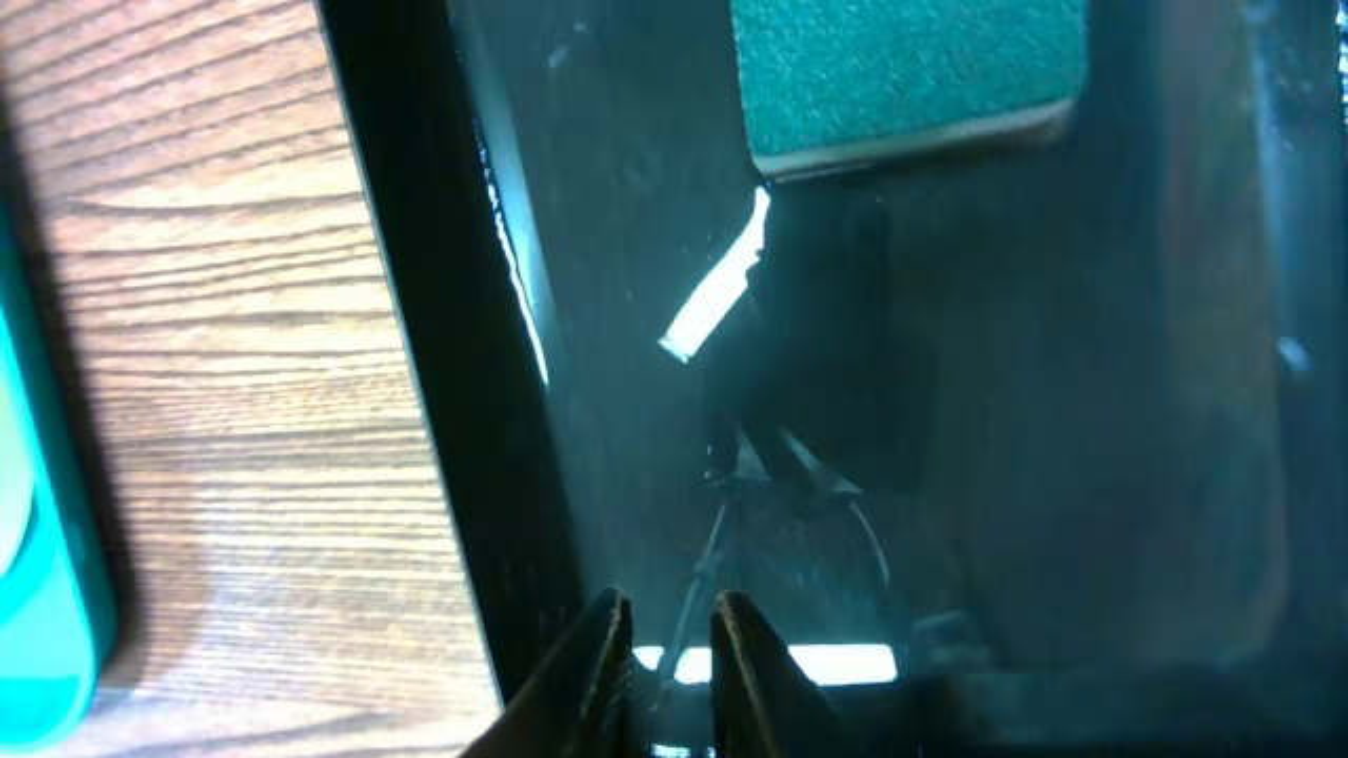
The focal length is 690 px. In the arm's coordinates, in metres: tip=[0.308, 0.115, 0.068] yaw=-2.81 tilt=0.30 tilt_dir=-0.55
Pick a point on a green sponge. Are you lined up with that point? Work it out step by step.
Green sponge: pixel (877, 76)
Going straight down, the gripper lands at: (728, 457)
Gap right in the picture: about 0.028 m
Gap up in the picture: about 0.080 m
Picture right, in the arm's axes = (cos(yaw), sin(yaw)) = (cos(-2.81), sin(-2.81)) = (-0.946, -0.326)
Picture up, in the arm's axes = (-sin(yaw), cos(yaw)) = (0.326, -0.946)
Move = gap right * picture right + gap up * picture up = 0.028 * (-0.946, -0.326) + 0.080 * (0.326, -0.946) = (0.000, -0.085) m
Goal = tip + move = (0.308, 0.115) + (0.000, -0.085) = (0.308, 0.030) m
Distance to move = sqrt(0.000^2 + (-0.085)^2) = 0.085 m
Lined up (within 0.02 m)? 0.085 >= 0.02, so no
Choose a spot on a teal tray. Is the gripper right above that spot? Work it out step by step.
Teal tray: pixel (53, 641)
Going straight down, the gripper lands at: (728, 457)
Gap right in the picture: about -0.227 m
Gap up in the picture: about -0.081 m
Picture right, in the arm's axes = (cos(yaw), sin(yaw)) = (cos(-2.81), sin(-2.81)) = (-0.946, -0.326)
Picture up, in the arm's axes = (-sin(yaw), cos(yaw)) = (0.326, -0.946)
Move = gap right * picture right + gap up * picture up = -0.227 * (-0.946, -0.326) + (-0.081) * (0.326, -0.946) = (0.188, 0.151) m
Goal = tip + move = (0.308, 0.115) + (0.188, 0.151) = (0.496, 0.266) m
Distance to move = sqrt(0.188^2 + 0.151^2) = 0.241 m
Lined up (within 0.02 m)? 0.241 >= 0.02, so no
